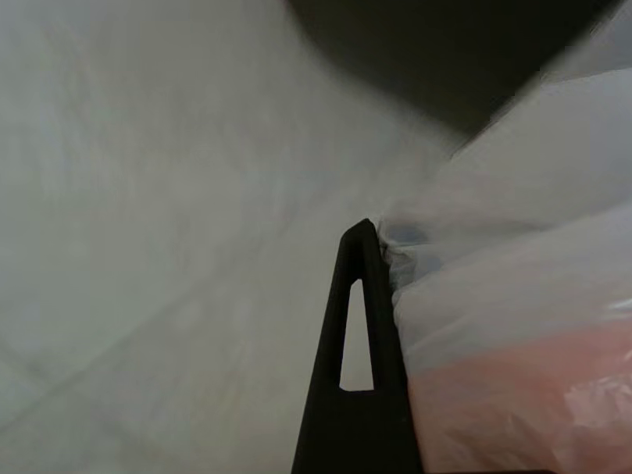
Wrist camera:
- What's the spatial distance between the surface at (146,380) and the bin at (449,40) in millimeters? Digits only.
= 334
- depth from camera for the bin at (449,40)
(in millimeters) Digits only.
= 371
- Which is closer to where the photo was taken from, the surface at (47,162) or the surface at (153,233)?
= surface at (47,162)
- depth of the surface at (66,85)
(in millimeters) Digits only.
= 276
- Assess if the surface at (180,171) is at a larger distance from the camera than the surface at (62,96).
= yes
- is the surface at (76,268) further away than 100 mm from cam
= yes
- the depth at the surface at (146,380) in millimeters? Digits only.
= 376
